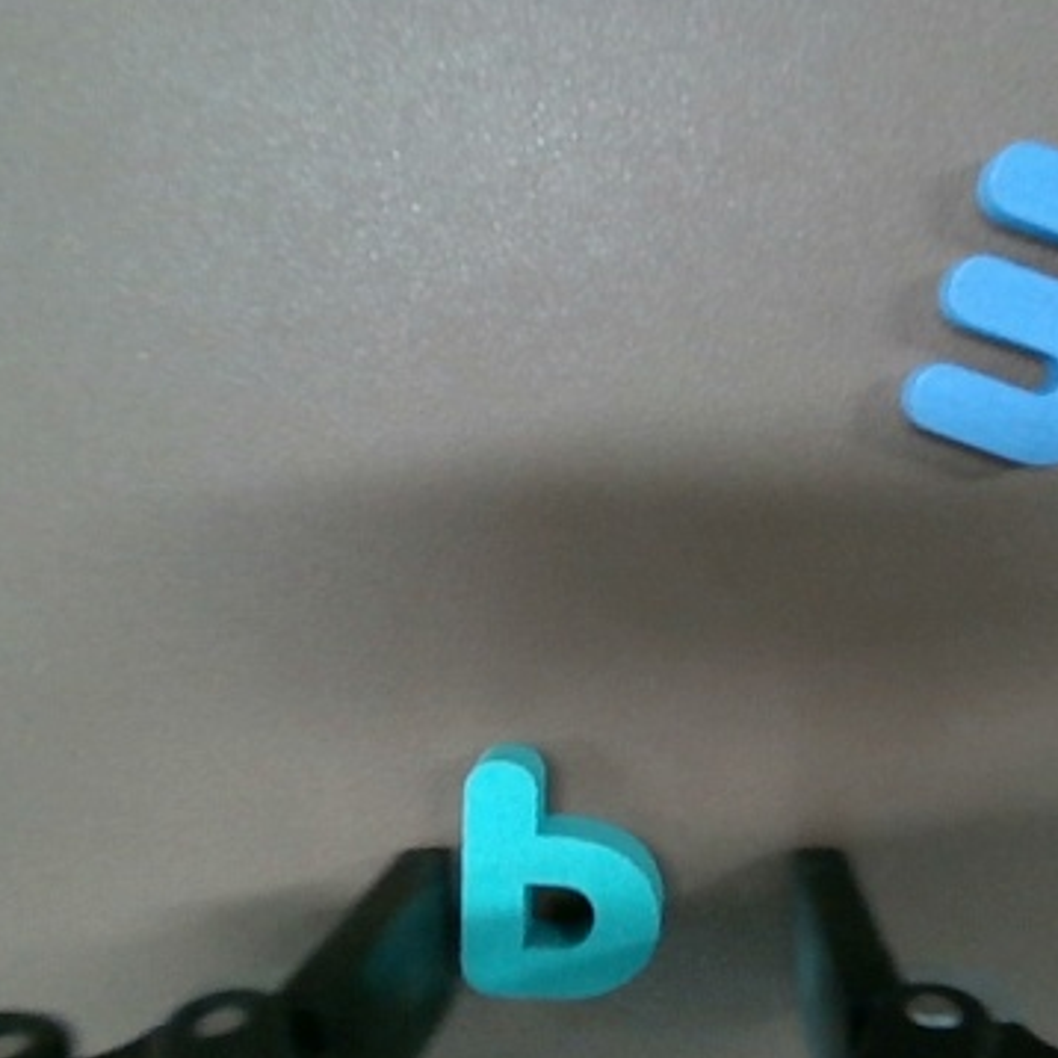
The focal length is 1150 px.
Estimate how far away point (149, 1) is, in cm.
13.9
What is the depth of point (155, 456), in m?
0.14
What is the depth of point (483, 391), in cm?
14.4
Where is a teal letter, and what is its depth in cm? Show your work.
Position in the image: (524, 855)
Opposite edges: (462, 871), (657, 871)
Apparent size = 657 − 462 = 195 px
Actual size ≈ 2.5 cm
Depth = focal length × actual size ÷ apparent size = 1150 × 2.5 ÷ 195 = 14.7 cm
